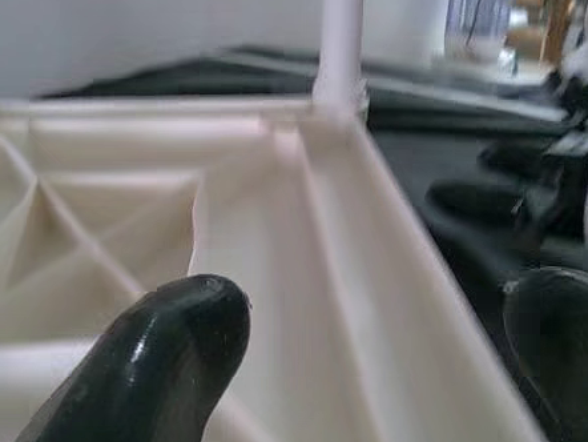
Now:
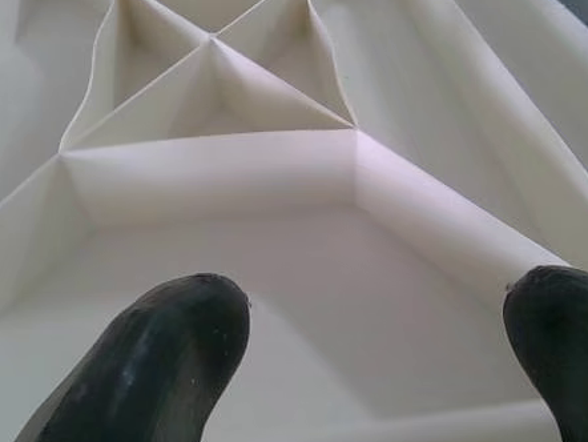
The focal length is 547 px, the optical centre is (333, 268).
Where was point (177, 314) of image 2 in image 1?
on the gripper
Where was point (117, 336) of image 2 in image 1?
on the gripper
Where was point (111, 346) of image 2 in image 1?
on the gripper
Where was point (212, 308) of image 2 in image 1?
on the gripper
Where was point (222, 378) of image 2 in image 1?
on the gripper
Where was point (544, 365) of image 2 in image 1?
on the gripper
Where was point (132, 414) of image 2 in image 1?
on the gripper
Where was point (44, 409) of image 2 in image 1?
on the gripper
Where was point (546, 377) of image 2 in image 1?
on the gripper
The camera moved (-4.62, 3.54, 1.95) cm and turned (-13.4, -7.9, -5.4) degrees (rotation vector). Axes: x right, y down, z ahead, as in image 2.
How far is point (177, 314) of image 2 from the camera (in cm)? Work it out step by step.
In image 1: it moves with the camera, so can't triangulate
Estimated depth ≈ 7.8 cm
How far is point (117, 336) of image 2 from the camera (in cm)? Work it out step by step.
In image 1: it moves with the camera, so can't triangulate
Estimated depth ≈ 7.1 cm
